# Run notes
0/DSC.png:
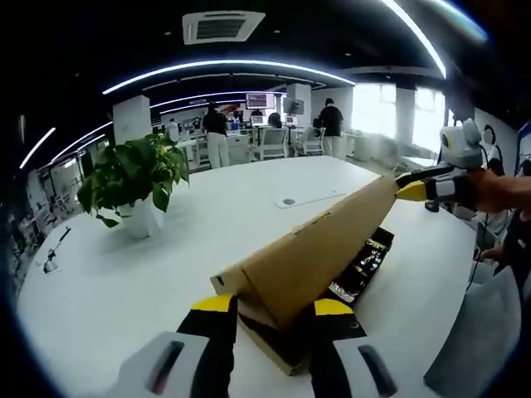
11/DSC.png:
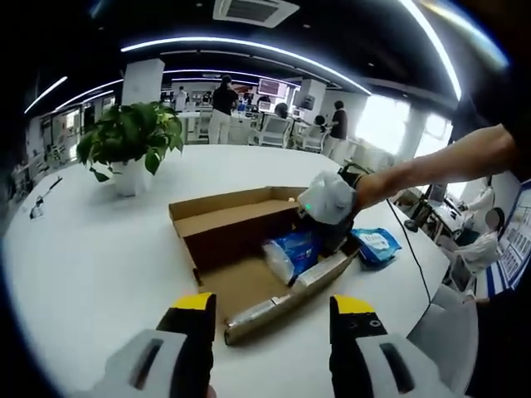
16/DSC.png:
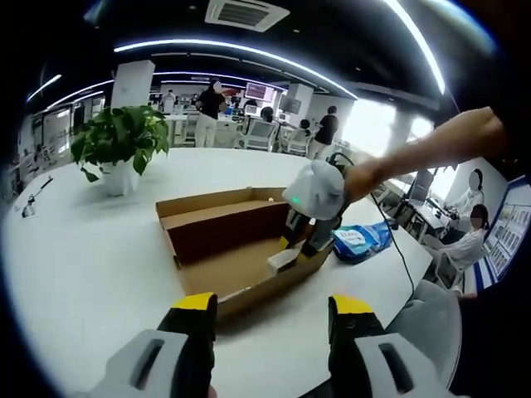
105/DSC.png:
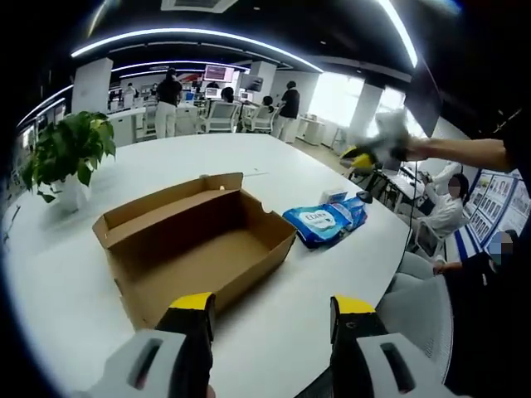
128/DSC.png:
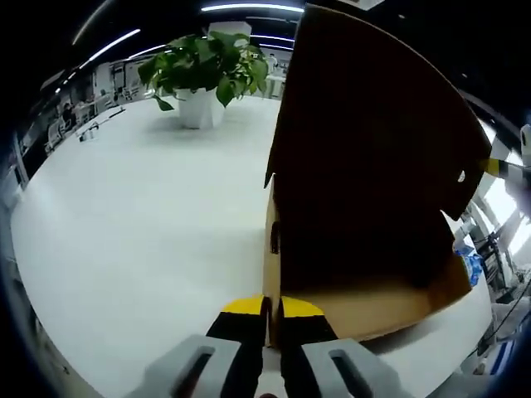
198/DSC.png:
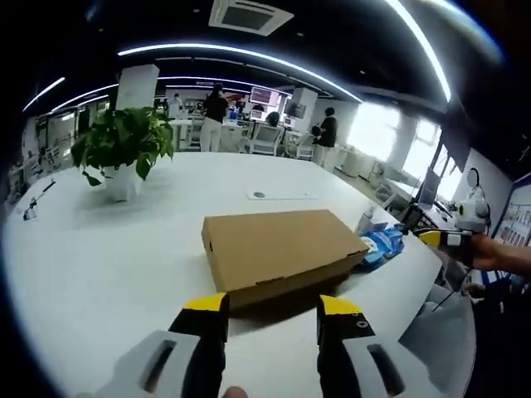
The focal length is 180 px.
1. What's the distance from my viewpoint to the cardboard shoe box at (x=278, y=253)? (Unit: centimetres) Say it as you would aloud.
Twenty-six centimetres
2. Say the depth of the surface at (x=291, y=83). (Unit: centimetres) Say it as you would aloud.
Four hundred sixty-four centimetres
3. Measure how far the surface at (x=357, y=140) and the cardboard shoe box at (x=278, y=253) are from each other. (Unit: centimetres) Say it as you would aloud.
Five hundred forty-four centimetres
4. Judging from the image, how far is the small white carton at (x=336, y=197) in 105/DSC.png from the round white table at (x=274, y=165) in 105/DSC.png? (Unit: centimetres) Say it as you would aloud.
Thirty-three centimetres
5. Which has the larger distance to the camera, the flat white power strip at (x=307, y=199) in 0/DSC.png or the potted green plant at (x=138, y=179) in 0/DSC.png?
The flat white power strip
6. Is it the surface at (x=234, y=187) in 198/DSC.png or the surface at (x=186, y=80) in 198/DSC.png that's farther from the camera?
The surface at (x=186, y=80) in 198/DSC.png
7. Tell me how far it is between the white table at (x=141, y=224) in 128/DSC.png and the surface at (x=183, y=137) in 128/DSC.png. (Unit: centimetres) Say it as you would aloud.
Twenty-nine centimetres
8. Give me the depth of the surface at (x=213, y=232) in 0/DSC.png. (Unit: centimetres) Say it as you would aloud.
Forty-five centimetres
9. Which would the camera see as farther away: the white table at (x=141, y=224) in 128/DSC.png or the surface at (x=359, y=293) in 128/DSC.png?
The white table at (x=141, y=224) in 128/DSC.png
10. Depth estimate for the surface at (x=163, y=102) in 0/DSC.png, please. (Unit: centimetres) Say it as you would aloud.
Four hundred two centimetres
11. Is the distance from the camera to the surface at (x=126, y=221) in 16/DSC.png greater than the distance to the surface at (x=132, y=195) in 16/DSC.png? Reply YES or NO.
NO
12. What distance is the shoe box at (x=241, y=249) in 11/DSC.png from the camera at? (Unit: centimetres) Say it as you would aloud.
Thirty-three centimetres
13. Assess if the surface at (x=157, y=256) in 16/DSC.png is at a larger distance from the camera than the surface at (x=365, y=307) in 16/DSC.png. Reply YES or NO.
YES
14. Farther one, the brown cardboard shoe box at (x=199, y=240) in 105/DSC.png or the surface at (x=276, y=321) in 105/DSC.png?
The brown cardboard shoe box at (x=199, y=240) in 105/DSC.png
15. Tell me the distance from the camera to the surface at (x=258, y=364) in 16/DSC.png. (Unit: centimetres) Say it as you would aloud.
Nineteen centimetres
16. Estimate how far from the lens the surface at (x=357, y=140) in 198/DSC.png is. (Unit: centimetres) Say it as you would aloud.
Four hundred forty-seven centimetres
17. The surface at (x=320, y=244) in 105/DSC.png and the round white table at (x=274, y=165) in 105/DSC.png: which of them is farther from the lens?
The round white table at (x=274, y=165) in 105/DSC.png
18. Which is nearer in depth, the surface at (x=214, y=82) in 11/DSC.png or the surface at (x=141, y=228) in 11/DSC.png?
The surface at (x=141, y=228) in 11/DSC.png
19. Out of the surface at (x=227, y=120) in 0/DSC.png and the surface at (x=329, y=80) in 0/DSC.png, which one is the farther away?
The surface at (x=329, y=80) in 0/DSC.png
